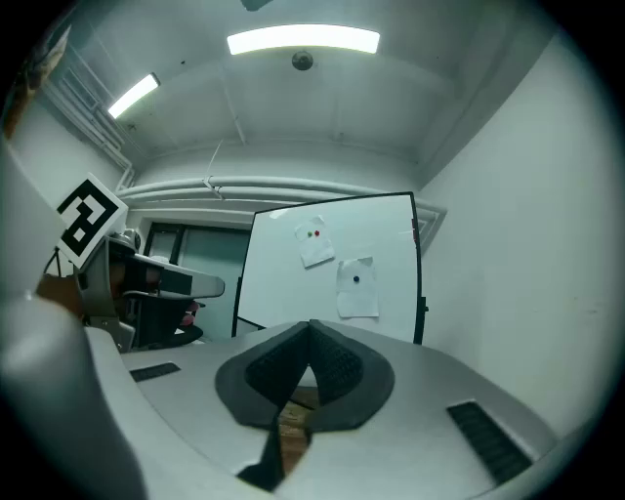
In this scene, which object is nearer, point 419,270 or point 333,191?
point 419,270

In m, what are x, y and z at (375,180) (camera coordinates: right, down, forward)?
(0.891, -0.946, 1.891)

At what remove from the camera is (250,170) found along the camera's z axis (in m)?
1.925

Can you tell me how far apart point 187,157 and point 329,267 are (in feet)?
10.598

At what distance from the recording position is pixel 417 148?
5.985 feet

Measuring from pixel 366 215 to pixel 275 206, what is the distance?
118.2 cm

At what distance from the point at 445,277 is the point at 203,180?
9.111 feet

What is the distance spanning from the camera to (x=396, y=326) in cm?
59.9

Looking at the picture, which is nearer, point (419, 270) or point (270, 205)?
point (419, 270)

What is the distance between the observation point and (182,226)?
204.9cm

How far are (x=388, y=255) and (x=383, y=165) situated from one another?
1.908 m

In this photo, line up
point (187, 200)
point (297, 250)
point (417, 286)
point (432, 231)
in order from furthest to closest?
point (187, 200) > point (432, 231) > point (297, 250) > point (417, 286)

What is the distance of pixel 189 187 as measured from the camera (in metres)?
1.378

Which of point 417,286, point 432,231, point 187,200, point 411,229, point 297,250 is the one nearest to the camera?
point 417,286

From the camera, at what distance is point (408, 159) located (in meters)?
1.977

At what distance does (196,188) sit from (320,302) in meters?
1.918

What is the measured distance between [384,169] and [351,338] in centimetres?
245.5

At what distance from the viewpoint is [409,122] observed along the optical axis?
1.453 metres

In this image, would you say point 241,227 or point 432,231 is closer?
point 432,231

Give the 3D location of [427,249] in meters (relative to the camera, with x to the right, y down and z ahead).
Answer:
(1.489, 0.032, 1.635)

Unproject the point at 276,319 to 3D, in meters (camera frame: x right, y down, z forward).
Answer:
(-0.226, 0.463, 0.869)

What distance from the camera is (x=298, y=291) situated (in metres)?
0.866

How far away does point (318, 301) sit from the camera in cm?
79.7
